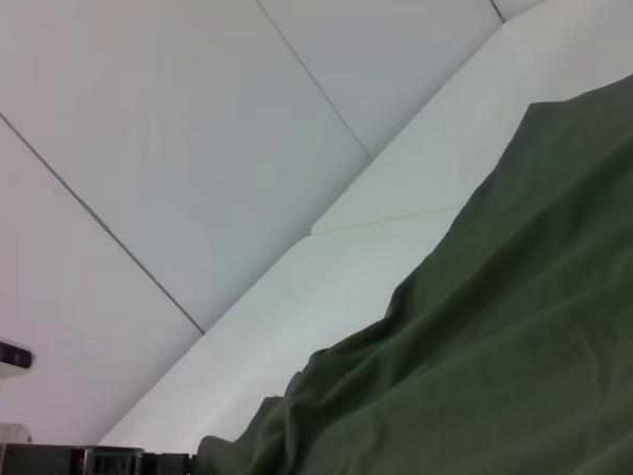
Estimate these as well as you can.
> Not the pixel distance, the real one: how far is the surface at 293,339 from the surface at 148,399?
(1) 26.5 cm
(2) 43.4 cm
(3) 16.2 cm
1
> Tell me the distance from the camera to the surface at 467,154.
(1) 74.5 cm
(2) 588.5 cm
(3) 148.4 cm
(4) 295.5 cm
1
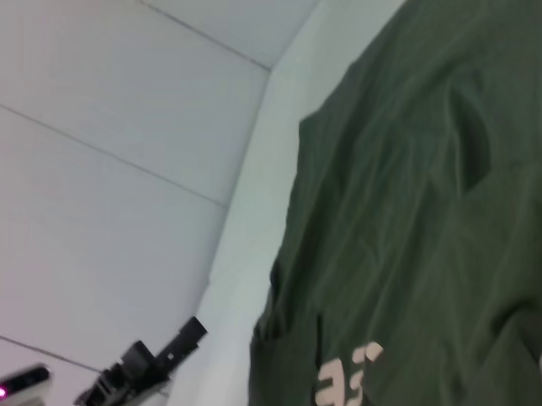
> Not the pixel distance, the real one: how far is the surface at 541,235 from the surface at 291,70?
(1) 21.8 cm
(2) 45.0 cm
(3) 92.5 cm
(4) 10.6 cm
3
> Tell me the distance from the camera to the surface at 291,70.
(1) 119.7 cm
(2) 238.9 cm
1
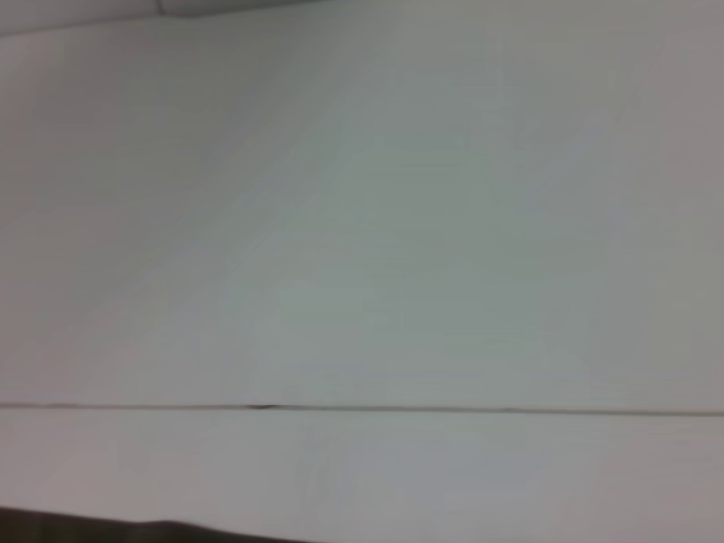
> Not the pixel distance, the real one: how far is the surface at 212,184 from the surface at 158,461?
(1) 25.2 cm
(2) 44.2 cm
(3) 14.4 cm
1
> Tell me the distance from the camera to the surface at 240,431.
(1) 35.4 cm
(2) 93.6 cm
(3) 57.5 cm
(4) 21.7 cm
1
